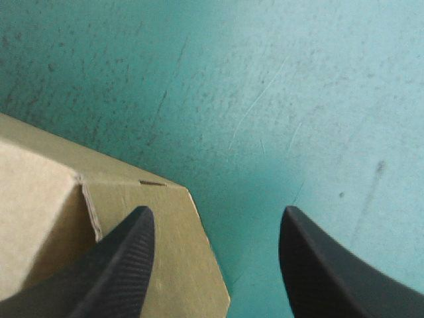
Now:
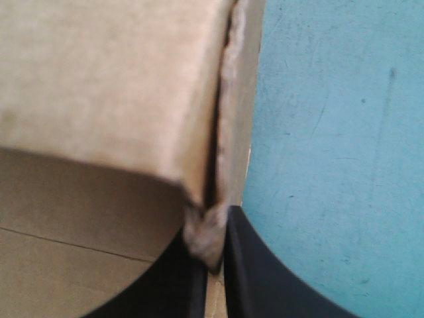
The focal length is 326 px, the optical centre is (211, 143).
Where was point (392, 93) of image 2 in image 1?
[376, 190]
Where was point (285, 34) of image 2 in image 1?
[264, 110]
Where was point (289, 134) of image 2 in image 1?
[256, 220]
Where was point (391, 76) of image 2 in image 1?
[378, 170]
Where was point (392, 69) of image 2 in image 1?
[380, 163]
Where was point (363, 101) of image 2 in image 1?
[342, 194]
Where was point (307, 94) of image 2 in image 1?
[280, 180]
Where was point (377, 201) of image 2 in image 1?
hidden
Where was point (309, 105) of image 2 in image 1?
[281, 191]
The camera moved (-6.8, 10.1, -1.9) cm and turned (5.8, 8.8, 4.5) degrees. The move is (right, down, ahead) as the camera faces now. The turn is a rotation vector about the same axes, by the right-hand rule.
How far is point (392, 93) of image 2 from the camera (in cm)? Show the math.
Match in image 1: (376, 190)
Lens distortion: small
With the camera's turn undone = (376, 190) rotated by (-5.8, -8.8, -4.5) degrees = (324, 210)
Disparity in y = 210 − 93 = 117 px
Pixels from centre = 210 − 143 = 67 px
Depth = (focal length × move down − pixels from centre × move ahead) ÷ disparity = (326 × 10.1 − 67 × (-1.9)) ÷ 117 = (3292.6 − (-127.3)) ÷ 117 = 3419.9 ÷ 117 = 29.2 cm
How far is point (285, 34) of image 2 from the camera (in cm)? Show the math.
Match in image 1: (264, 110)
Lens distortion: small
With the camera's turn undone = (264, 110) rotated by (-5.8, -8.8, -4.5) degrees = (212, 141)
Disparity in y = 141 − 34 = 107 px
Pixels from centre = 141 − 143 = -2 px
Depth = (focal length × move down − pixels from centre × move ahead) ÷ disparity = (326 × 10.1 − (-2) × (-1.9)) ÷ 107 = (3292.6 − 3.8) ÷ 107 = 3288.8 ÷ 107 = 30.7 cm
